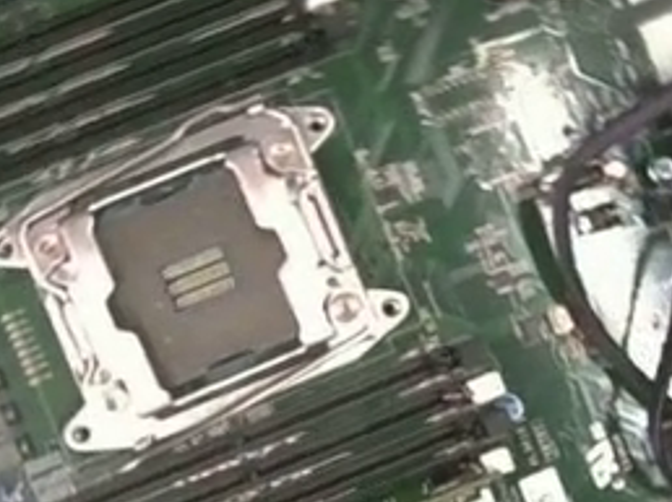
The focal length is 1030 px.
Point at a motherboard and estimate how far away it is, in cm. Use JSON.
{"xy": [110, 339], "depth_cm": 28.2}
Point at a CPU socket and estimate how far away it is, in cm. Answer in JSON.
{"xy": [191, 266], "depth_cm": 28.7}
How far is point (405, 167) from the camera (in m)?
0.291
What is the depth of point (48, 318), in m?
0.287
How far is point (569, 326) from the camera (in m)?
0.295
